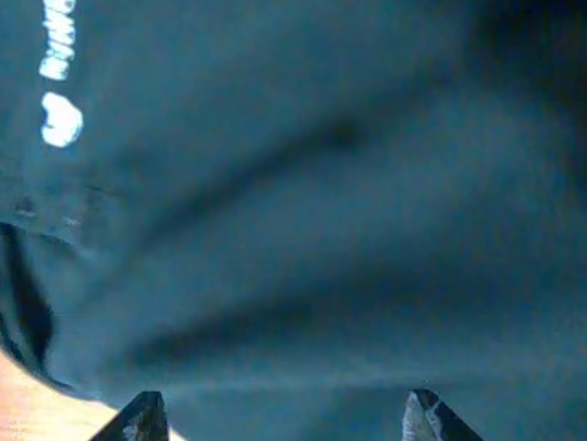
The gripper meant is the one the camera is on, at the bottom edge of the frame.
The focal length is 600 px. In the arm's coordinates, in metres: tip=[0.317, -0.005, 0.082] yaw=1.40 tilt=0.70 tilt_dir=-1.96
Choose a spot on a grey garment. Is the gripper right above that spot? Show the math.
Grey garment: pixel (476, 186)
Going straight down, the gripper lands at: (500, 276)
Error right in the picture ≈ -0.009 m
Error up in the picture ≈ 0.024 m
Picture right, in the arm's axes = (cos(yaw), sin(yaw)) = (cos(1.40), sin(1.40)) = (0.170, 0.985)
Picture up, in the arm's axes = (-sin(yaw), cos(yaw)) = (-0.985, 0.170)
Move = error right * picture right + error up * picture up = -0.009 * (0.170, 0.985) + 0.024 * (-0.985, 0.170) = (-0.025, -0.005) m
Goal = tip + move = (0.317, -0.005) + (-0.025, -0.005) = (0.292, -0.010) m
Length of the move = sqrt((-0.025)^2 + (-0.005)^2) = 0.025 m
Lined up (within 0.02 m)? 0.025 >= 0.02, so no
